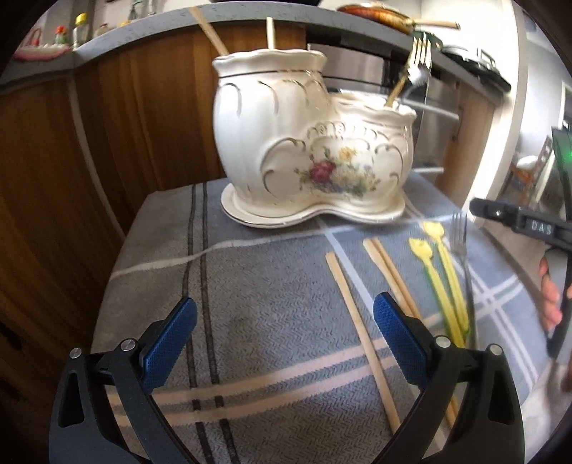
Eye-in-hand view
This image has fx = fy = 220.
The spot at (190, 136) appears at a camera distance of 15 in.
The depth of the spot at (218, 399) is 4 in.
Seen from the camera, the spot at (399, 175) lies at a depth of 6 in.
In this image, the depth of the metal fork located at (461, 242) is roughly 8 in.
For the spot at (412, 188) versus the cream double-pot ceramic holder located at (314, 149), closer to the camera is the cream double-pot ceramic holder located at (314, 149).
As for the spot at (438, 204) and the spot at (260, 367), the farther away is the spot at (438, 204).
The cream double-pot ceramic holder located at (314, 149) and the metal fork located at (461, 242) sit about 8 in from each other.
